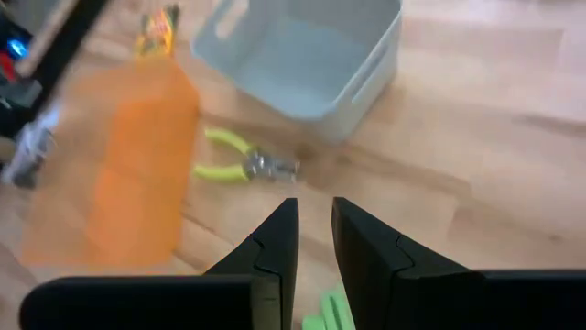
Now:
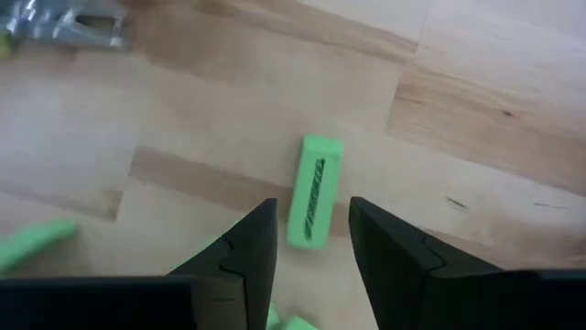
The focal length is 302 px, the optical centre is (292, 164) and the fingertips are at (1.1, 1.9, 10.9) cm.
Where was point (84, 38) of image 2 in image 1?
[280, 176]
